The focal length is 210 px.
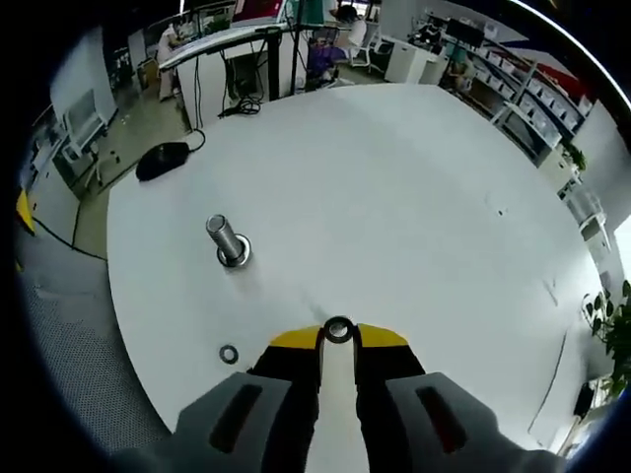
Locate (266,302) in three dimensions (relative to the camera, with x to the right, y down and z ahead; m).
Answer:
(-0.060, 0.065, 0.185)

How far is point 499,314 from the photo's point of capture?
197 millimetres

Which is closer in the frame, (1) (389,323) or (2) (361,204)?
(1) (389,323)

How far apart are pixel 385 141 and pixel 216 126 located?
0.323 m

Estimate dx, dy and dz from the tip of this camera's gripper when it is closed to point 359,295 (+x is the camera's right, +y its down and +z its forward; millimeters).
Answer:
(19, 5, 72)

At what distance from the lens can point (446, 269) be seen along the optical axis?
0.732 feet

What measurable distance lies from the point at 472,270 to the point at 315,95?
475mm

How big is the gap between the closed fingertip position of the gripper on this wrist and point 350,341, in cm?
6.6

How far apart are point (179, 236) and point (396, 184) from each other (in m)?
0.299

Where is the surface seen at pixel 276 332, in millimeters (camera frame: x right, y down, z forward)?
(-49, 91, 172)

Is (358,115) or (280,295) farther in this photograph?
(358,115)

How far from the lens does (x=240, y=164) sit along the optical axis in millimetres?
270

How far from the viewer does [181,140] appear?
29.5 cm

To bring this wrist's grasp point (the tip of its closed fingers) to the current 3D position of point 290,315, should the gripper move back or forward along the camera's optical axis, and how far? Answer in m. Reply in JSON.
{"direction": "forward", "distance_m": 0.054}

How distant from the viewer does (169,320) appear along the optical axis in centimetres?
15.6

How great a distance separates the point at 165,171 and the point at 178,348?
0.889 ft

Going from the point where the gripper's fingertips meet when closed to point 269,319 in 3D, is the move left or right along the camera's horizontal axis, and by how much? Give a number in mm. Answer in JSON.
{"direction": "left", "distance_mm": 67}

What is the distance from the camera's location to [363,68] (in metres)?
2.959

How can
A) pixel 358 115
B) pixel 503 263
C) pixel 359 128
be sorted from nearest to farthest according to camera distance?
pixel 503 263
pixel 359 128
pixel 358 115

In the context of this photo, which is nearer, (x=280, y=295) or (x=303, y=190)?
(x=280, y=295)

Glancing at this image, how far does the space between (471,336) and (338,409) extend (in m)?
0.172

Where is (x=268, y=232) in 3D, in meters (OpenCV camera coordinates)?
(-0.067, -0.003, 0.222)

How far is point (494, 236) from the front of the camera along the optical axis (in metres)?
0.262

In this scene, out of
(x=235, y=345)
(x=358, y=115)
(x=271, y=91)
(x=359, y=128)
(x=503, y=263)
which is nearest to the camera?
(x=235, y=345)

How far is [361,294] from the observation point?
20.0cm

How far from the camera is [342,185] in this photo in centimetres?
26.7

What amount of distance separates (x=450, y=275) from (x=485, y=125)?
71.0 centimetres
